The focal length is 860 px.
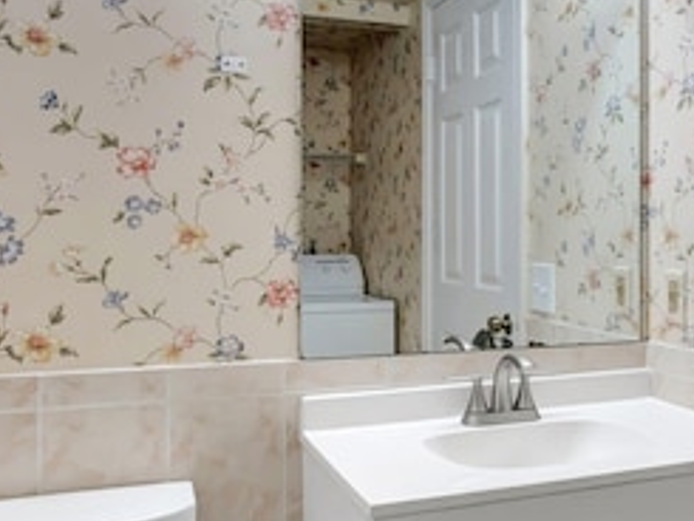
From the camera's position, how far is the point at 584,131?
1787 mm

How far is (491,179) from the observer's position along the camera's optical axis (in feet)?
5.74

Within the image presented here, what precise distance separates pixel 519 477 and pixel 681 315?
631mm

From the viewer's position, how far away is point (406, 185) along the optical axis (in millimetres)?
1680

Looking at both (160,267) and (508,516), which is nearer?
(508,516)

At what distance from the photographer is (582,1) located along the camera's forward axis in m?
1.78

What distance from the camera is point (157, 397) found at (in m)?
1.56

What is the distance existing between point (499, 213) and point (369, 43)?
0.43m

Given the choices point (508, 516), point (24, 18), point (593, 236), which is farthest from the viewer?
point (593, 236)

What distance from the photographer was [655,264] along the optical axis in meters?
1.78

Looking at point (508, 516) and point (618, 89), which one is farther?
point (618, 89)

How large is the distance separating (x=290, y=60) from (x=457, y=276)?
54 cm

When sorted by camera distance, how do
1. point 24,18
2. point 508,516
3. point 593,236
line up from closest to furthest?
point 508,516
point 24,18
point 593,236

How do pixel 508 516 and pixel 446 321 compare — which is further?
pixel 446 321

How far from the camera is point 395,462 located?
4.62 feet

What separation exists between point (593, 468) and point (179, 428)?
28.2 inches

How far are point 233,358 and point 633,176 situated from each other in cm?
91

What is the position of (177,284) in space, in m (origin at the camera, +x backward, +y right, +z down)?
(-1.57, -0.29, 0.04)

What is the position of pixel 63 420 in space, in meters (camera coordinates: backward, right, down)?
(-1.53, -0.46, 0.26)

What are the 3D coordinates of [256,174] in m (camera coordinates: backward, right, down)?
(-1.60, -0.16, -0.16)

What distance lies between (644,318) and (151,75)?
111 centimetres

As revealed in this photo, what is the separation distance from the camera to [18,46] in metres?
1.50

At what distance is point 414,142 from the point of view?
1.68 metres
